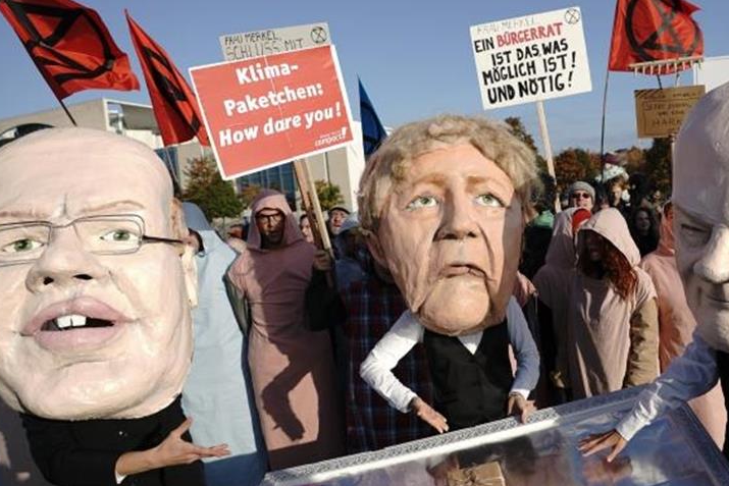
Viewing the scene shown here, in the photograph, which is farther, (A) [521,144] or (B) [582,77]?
(B) [582,77]

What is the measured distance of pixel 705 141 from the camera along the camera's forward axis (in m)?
1.89

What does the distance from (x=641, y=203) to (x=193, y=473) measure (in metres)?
4.86

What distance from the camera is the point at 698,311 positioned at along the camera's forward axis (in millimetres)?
1960

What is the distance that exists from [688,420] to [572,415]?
15.5 inches

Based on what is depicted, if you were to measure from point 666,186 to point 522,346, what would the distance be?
19488 mm

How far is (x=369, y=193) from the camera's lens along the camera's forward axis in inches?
106

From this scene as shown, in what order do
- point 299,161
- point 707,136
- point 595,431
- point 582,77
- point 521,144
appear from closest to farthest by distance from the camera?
point 707,136
point 595,431
point 521,144
point 299,161
point 582,77

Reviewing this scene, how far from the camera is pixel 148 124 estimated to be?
49.2 m

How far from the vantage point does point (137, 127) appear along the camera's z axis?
154 ft

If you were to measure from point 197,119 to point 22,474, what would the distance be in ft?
8.77

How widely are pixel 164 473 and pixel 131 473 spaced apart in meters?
0.16

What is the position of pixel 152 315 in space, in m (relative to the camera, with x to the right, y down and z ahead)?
(-0.63, 0.22, 2.04)

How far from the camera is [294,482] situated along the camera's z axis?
2.32m

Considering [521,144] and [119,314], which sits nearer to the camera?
[119,314]

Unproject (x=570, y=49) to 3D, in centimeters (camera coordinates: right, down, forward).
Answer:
(160, -150, 517)

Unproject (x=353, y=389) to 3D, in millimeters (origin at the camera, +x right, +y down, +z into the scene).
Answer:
(-52, 703, 3181)

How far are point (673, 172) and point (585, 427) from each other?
0.94m

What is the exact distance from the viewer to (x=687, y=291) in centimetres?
198

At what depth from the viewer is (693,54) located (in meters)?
5.87

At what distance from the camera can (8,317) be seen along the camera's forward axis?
1.98m

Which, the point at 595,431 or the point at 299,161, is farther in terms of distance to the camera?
the point at 299,161

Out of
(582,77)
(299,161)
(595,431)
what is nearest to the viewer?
(595,431)
